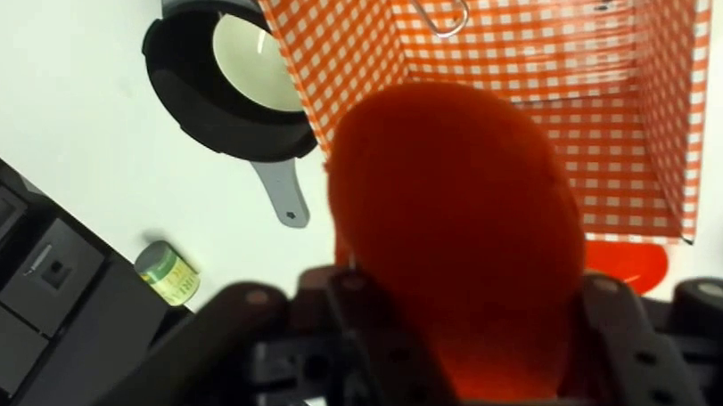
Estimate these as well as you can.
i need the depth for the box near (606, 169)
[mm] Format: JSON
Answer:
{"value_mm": 372}
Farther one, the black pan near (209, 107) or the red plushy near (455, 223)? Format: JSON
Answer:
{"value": "black pan"}
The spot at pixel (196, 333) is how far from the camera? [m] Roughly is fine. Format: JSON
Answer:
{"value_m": 0.11}
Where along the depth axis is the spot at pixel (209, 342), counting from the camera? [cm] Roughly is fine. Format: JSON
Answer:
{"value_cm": 11}
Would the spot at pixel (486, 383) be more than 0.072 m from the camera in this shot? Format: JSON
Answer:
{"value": true}
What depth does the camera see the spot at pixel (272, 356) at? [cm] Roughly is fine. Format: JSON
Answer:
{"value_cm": 12}
